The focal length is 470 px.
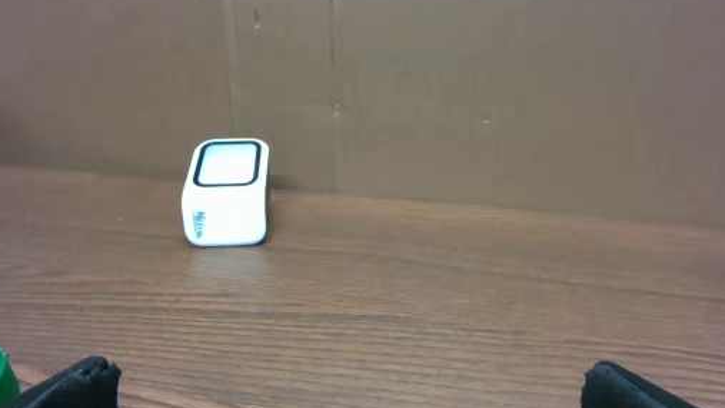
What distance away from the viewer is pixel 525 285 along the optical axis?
17.79 inches

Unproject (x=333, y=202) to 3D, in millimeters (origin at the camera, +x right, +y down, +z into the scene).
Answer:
(-38, -2, 631)

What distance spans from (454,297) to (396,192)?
23.2 centimetres

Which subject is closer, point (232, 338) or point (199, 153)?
point (232, 338)

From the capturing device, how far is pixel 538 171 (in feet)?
1.92

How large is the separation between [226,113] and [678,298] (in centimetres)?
57.4

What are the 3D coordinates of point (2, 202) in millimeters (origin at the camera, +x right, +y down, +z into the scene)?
(-491, -2, 626)

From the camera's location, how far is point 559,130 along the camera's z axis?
22.13 inches

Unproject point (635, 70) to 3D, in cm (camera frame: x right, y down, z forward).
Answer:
(30.7, -14.9, 52.0)

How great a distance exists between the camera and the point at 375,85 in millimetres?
588

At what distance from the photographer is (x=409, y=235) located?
54.5 centimetres

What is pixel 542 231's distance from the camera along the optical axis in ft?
1.82

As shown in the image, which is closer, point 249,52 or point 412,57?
point 412,57

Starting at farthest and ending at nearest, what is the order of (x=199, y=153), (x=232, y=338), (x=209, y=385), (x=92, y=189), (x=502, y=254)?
(x=92, y=189) > (x=199, y=153) > (x=502, y=254) > (x=232, y=338) > (x=209, y=385)

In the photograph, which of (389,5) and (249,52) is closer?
(389,5)

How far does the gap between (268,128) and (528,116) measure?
1.118ft

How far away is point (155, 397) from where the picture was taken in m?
0.32

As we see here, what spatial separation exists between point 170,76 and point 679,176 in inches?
26.35

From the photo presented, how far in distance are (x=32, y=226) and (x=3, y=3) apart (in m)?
0.35

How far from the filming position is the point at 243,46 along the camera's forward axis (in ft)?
1.98

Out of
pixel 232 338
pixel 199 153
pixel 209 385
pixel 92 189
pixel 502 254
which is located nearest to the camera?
pixel 209 385

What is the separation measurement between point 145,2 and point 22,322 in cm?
42.8

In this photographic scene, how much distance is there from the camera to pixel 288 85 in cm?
61.2
